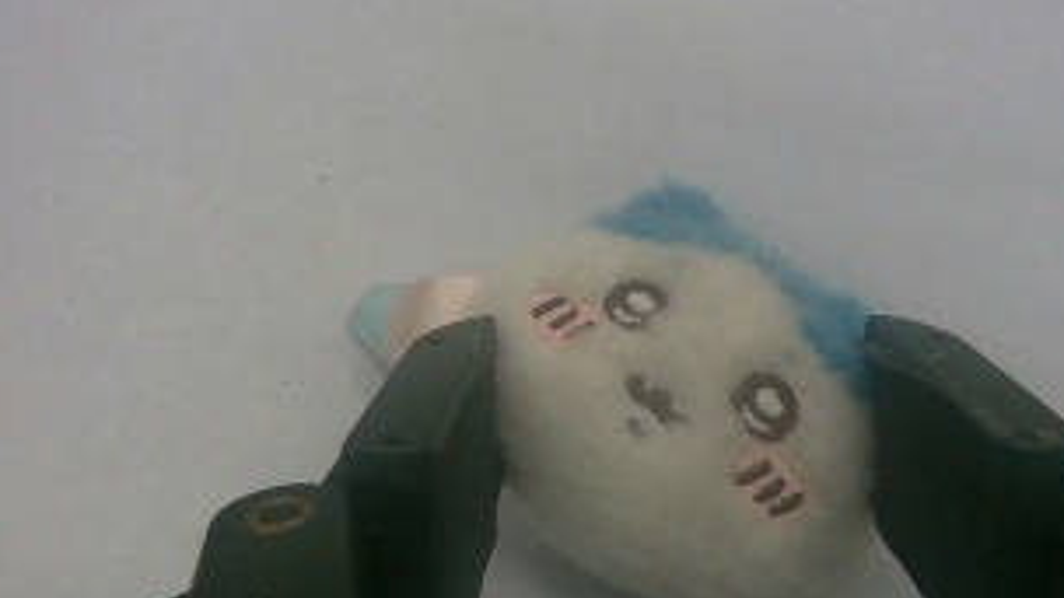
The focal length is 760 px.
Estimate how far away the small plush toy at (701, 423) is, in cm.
9.7
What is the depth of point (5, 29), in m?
0.148
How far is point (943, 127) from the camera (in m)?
0.147
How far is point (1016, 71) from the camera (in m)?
0.151
